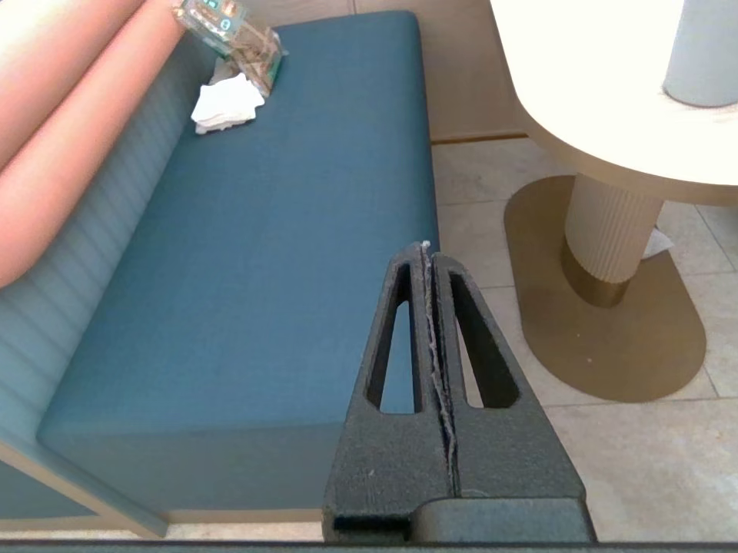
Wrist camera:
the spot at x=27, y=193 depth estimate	0.59m
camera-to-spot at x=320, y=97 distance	1.05m
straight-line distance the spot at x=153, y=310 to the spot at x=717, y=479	1.01m
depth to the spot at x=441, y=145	1.65m
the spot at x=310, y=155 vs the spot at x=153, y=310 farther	The spot at x=310, y=155
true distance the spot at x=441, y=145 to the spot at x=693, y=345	0.94m
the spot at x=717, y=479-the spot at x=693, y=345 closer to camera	The spot at x=717, y=479
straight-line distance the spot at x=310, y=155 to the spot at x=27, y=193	0.46m
